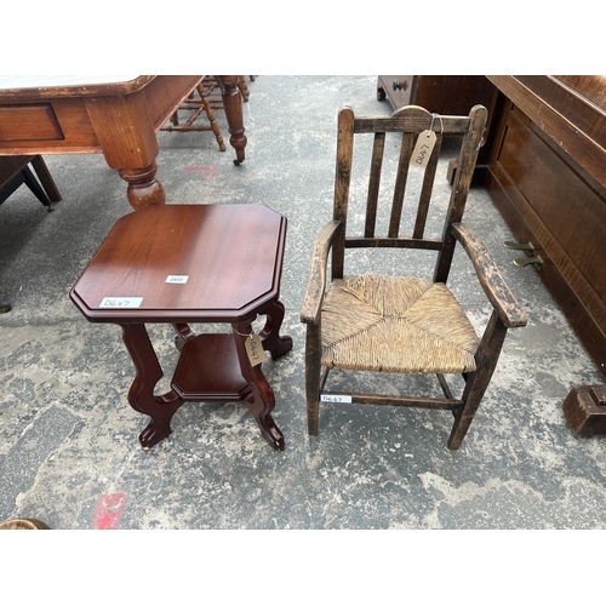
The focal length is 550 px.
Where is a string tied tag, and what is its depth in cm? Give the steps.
Pixel: (426, 144)
Edge pixels: (416, 165), (438, 114)
Span in pixels = √((438 − 416)² + (165 − 114)²) = 56 px
Physical span ≈ 11.9 cm
Depth = focal length × physical span ÷ span in pixels = 550 × 11.9 ÷ 56 = 116.9 cm
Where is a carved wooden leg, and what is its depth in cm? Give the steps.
Pixel: (479, 379)
Edge pixels: (453, 449), (499, 319)
Span in pixels = √((499 − 453)² + (449 − 319)²) = 138 px
Physical span ≈ 28.1 cm
Depth = focal length × physical span ÷ span in pixels = 550 × 28.1 ÷ 138 = 112.0 cm
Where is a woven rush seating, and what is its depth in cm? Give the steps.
Pixel: (395, 326)
Edge pixels: (322, 315), (478, 339)
Span in pixels = √((478 − 322)² + (339 − 315)²) = 158 px
Physical span ≈ 34.7 cm
Depth = focal length × physical span ÷ span in pixels = 550 × 34.7 ÷ 158 = 120.8 cm
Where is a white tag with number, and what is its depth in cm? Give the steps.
Pixel: (120, 302)
Edge pixels: (99, 303), (142, 301)
Span in pixels = √((142 − 99)² + (303 − 301)²) = 43 px
Physical span ≈ 8.2 cm
Depth = focal length × physical span ÷ span in pixels = 550 × 8.2 ÷ 43 = 104.9 cm
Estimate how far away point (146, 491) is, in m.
1.295
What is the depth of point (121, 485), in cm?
130.6
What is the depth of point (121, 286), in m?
1.098
